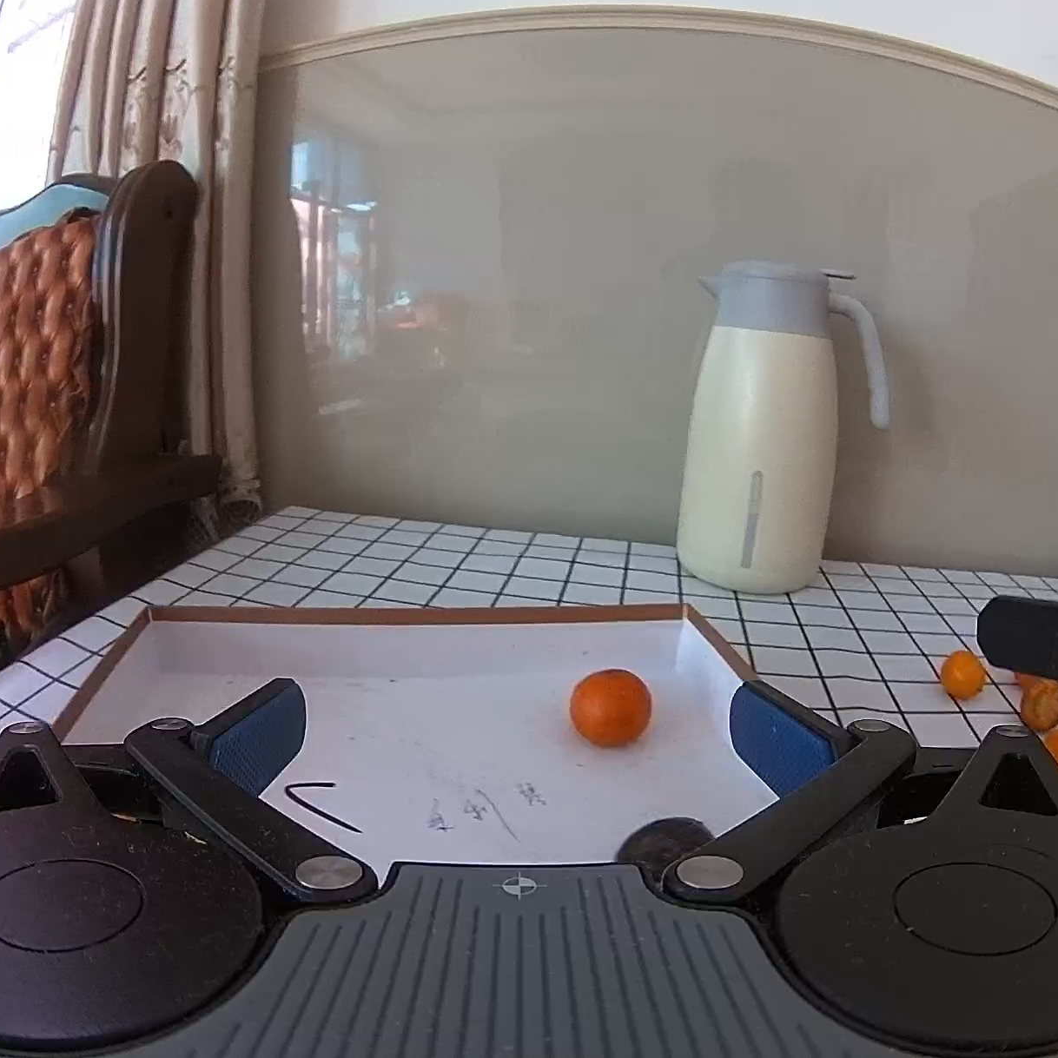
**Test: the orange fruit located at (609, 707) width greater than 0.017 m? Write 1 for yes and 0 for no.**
1

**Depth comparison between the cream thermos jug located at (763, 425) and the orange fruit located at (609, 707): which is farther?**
the cream thermos jug

